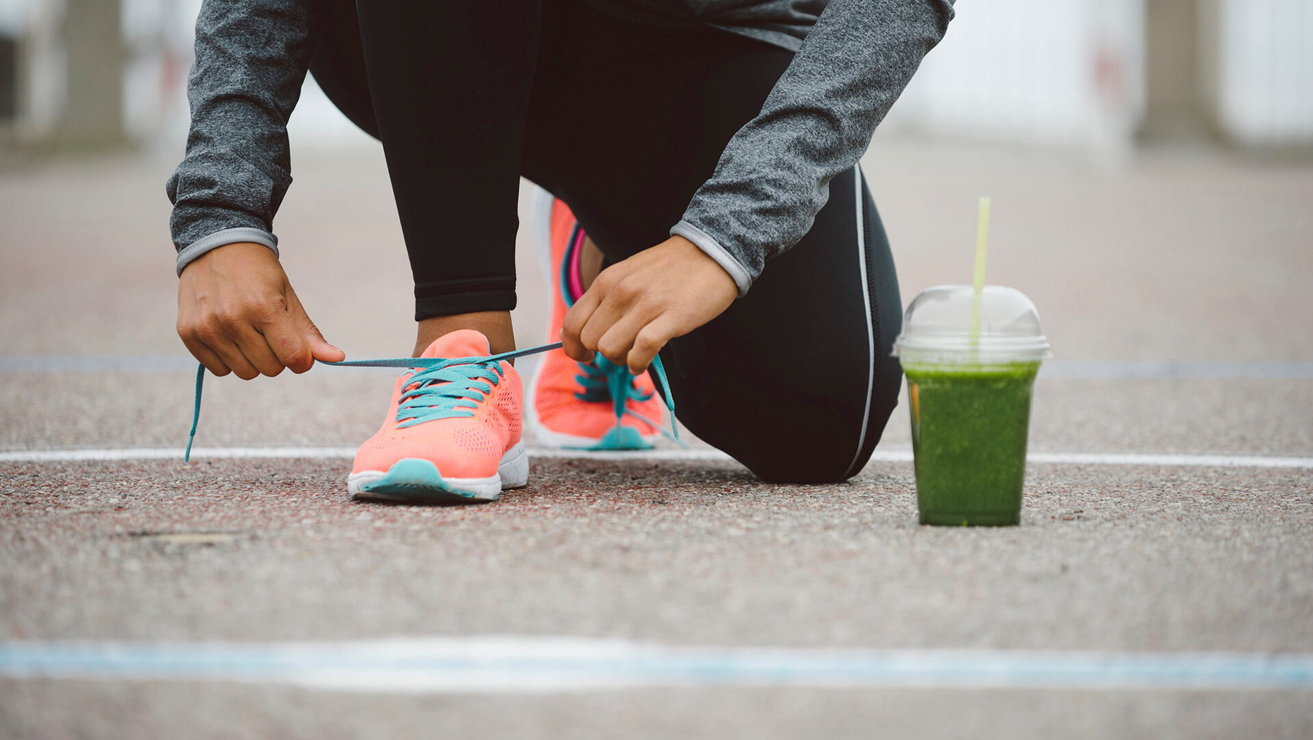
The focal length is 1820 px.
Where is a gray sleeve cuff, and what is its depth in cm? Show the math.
Pixel: (225, 241)
Opposite edges: (178, 254), (272, 234)
Size in pixels = √((272 - 178)² + (254 - 234)²) = 96 px
Physical size ≈ 6.5 cm
Depth = focal length × physical size / size in pixels = 1820 × 6.5 / 96 = 123.2 cm
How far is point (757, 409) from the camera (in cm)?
133.7
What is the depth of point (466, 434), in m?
1.202
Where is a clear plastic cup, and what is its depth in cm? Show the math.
Pixel: (970, 401)
Opposite edges: (968, 525), (970, 288)
Size in pixels = √((970 - 968)² + (525 - 288)²) = 237 px
Physical size ≈ 14.6 cm
Depth = focal length × physical size / size in pixels = 1820 × 14.6 / 237 = 112.1 cm
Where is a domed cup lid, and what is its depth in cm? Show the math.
Pixel: (955, 328)
Opposite edges: (903, 326), (1039, 328)
Size in pixels = √((1039 - 903)² + (328 - 326)²) = 136 px
Physical size ≈ 8.3 cm
Depth = focal length × physical size / size in pixels = 1820 × 8.3 / 136 = 111.1 cm
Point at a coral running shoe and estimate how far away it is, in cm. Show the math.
Pixel: (573, 383)
Opposite edges: (539, 188), (607, 448)
Size in pixels = √((607 - 539)² + (448 - 188)²) = 269 px
Physical size ≈ 23.0 cm
Depth = focal length × physical size / size in pixels = 1820 × 23.0 / 269 = 155.6 cm
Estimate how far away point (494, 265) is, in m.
1.265
